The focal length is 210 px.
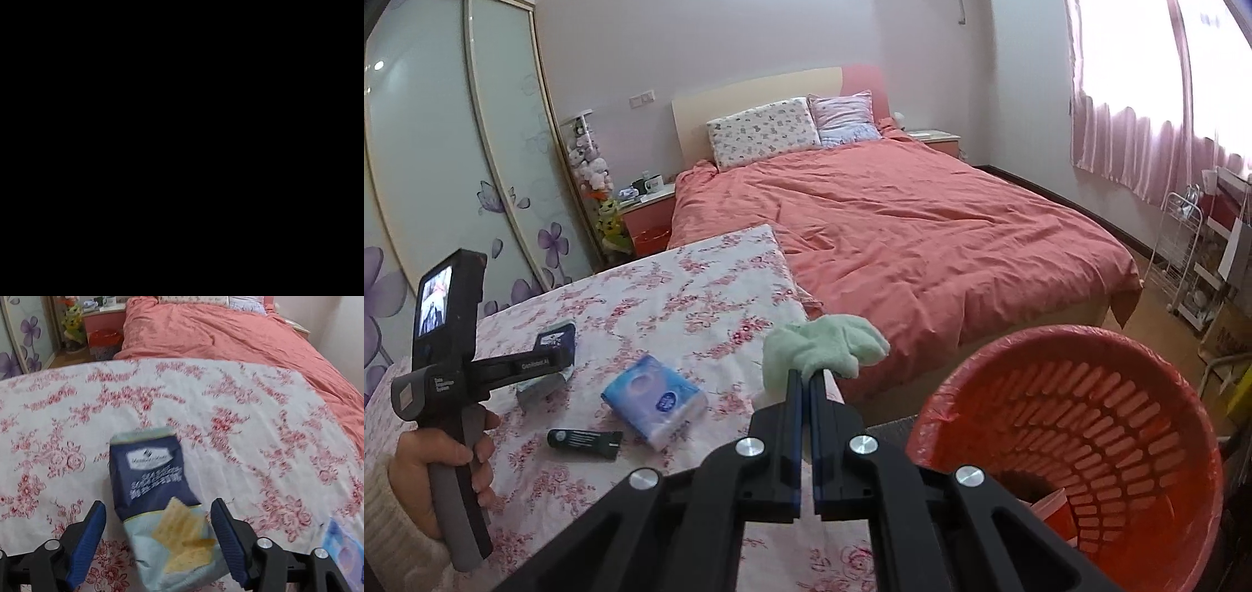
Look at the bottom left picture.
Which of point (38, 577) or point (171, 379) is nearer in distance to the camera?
point (38, 577)

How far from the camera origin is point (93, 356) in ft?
5.39

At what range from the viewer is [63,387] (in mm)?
216

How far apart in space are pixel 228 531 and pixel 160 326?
124.1 centimetres

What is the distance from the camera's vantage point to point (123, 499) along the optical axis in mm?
113

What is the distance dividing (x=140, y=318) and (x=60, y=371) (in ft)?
4.02

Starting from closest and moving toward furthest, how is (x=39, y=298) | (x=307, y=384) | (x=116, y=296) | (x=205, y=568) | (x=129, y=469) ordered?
(x=205, y=568) < (x=129, y=469) < (x=307, y=384) < (x=39, y=298) < (x=116, y=296)

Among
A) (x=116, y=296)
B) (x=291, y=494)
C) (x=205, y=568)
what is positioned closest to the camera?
(x=205, y=568)

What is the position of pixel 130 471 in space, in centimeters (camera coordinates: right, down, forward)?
(-3.3, 1.7, 12.8)

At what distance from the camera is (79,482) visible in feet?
0.46

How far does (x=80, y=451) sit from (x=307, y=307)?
10.009 feet

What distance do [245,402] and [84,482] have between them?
18.3 cm

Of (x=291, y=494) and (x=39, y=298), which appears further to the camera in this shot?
(x=39, y=298)

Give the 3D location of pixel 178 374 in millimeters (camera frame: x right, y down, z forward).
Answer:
(-3, -87, 248)

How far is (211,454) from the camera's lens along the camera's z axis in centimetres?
17.1

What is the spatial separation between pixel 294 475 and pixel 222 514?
0.10 m

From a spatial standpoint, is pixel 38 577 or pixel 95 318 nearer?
pixel 38 577

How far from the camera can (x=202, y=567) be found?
0.284 ft

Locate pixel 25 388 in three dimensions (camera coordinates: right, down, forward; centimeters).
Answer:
(-20.9, -7.9, 21.4)

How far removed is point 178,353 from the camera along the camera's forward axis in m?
0.84

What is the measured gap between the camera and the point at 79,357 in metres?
1.73

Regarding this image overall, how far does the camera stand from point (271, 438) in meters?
0.19

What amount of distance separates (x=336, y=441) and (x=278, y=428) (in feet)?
0.30
